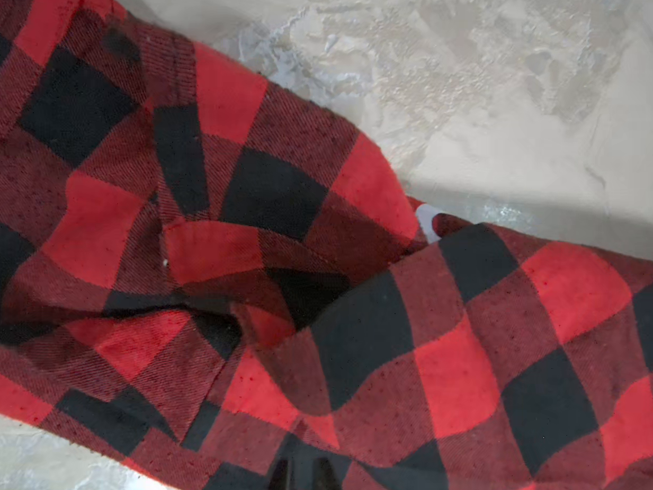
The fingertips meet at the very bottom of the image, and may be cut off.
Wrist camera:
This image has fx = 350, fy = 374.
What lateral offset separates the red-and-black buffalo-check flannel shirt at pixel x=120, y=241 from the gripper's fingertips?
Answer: 77 millimetres left
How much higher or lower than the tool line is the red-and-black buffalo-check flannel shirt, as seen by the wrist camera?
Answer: 32 millimetres up
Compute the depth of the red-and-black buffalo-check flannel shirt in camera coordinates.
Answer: around 153 millimetres
